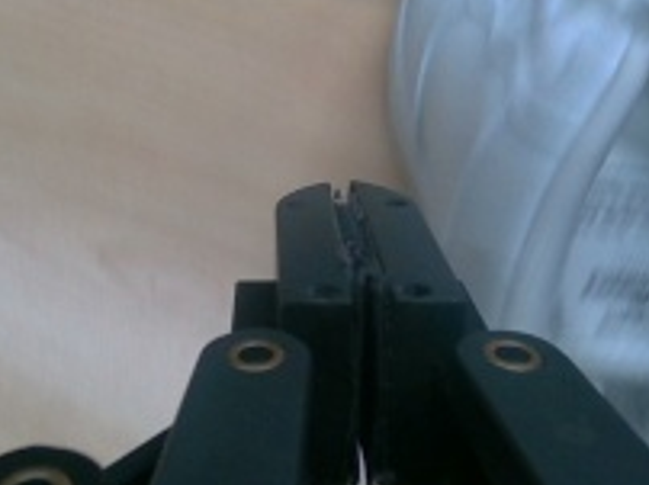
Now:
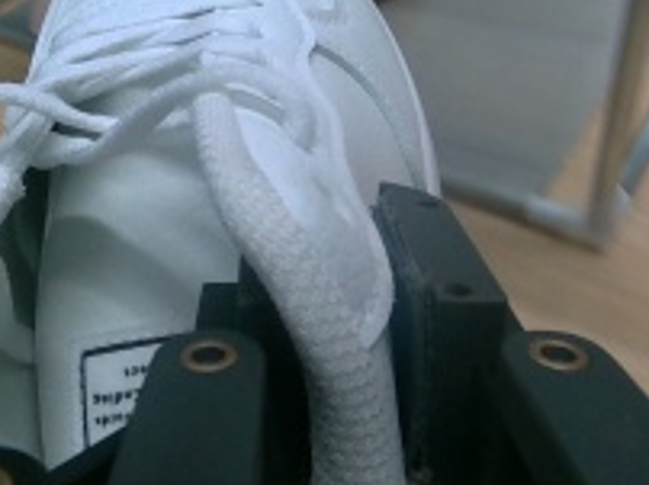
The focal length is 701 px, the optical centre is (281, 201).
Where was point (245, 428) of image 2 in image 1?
on the gripper
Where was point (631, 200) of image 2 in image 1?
out of view
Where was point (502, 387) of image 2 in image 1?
on the gripper
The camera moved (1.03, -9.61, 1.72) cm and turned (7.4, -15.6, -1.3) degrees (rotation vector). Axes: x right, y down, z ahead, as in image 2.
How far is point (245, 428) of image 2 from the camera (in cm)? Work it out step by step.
Same point in image 1: it moves with the camera, so can't triangulate
Estimated depth ≈ 6.2 cm
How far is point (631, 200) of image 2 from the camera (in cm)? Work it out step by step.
Same point in image 1: out of view, so can't triangulate
Estimated depth ≈ 30.0 cm
